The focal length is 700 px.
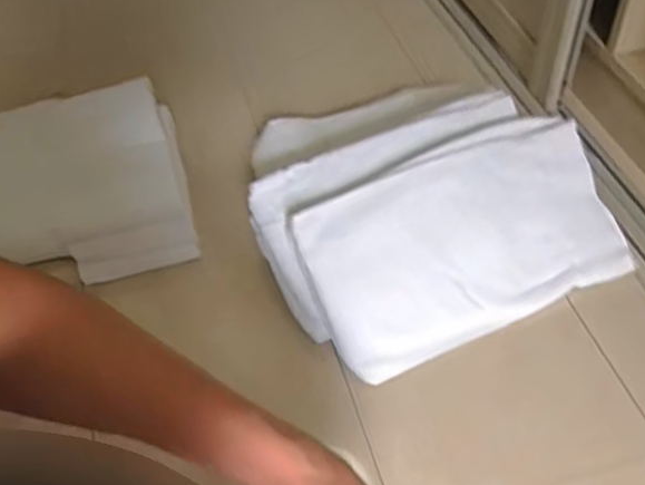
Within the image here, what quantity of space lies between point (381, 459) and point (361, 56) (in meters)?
0.92

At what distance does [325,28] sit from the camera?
1.39 m

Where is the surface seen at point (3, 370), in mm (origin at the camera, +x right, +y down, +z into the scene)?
(-161, 65, 349)

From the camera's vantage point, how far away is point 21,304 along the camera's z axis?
358 millimetres

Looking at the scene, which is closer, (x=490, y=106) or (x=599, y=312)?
(x=599, y=312)

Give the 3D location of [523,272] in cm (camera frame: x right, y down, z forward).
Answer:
(21.8, 3.3, 76.4)

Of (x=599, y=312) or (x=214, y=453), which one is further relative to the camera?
(x=599, y=312)

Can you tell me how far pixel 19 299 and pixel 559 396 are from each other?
0.53m

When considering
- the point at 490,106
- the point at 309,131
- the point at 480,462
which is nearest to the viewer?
the point at 480,462

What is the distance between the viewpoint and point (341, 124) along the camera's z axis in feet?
3.08

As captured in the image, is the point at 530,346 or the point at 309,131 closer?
the point at 530,346

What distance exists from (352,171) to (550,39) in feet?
1.15

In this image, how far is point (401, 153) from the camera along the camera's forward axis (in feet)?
2.58

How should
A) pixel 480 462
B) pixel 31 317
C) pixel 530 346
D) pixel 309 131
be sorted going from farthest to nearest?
pixel 309 131, pixel 530 346, pixel 480 462, pixel 31 317

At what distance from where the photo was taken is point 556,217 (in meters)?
0.78

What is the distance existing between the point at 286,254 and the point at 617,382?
36.0cm

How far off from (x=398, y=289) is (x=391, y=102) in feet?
1.10

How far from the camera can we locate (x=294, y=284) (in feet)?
2.42

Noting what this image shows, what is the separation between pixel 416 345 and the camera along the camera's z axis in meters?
0.72

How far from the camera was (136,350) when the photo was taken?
1.196 ft

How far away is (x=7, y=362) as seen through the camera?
34.6 centimetres

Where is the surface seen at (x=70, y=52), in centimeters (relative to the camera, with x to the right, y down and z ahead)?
(-48.3, -36.3, 134.0)

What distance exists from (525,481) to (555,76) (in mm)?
549
